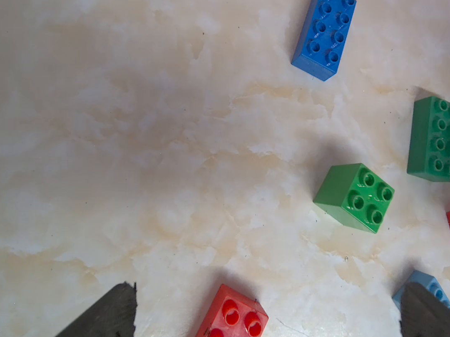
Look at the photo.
Input: To get my fingers lined up with the small green brick at (354, 195), which way and how far do I move sideways?
Output: Right: 57 mm
Input: How far in the gripper's pointing direction does the small green brick at (354, 195) lie beyond the fingertips?
Output: 81 mm
